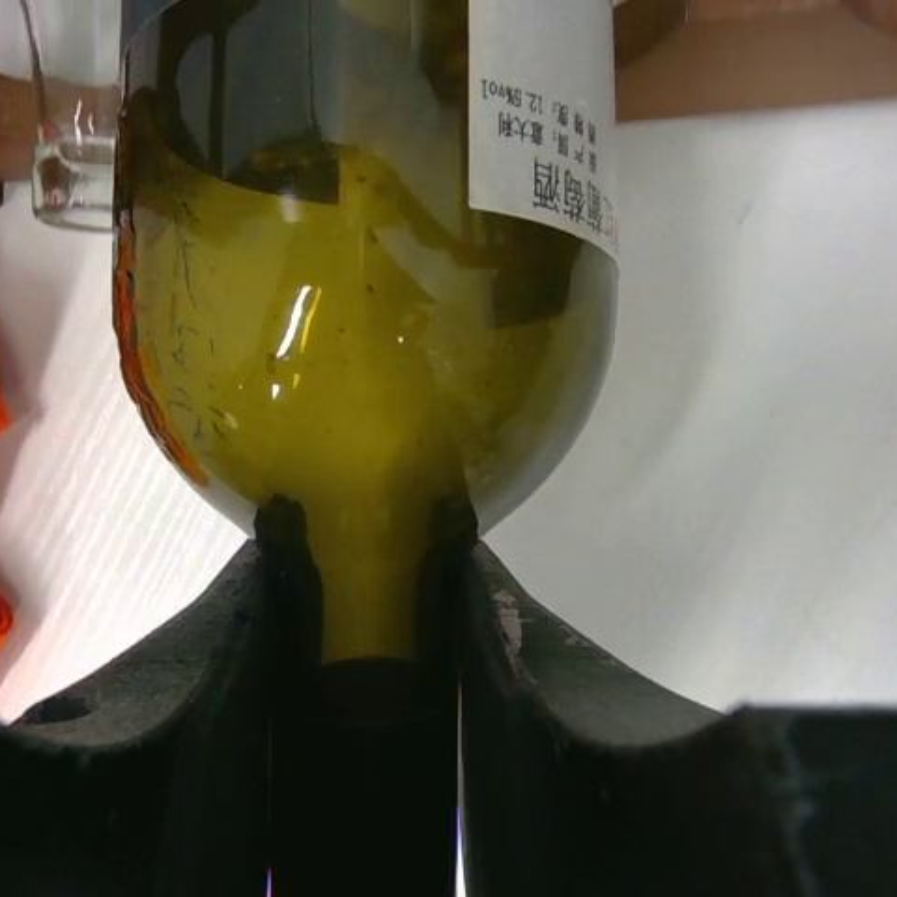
To open up space between the gripper and the label, which way should the gripper move sideways?
Answer:
left
For the label to end up at the green wine bottle, does it shift right or left?
Answer:
left
To place the label at the green wine bottle, would a person move it down or up in the picture?
Answer:
down
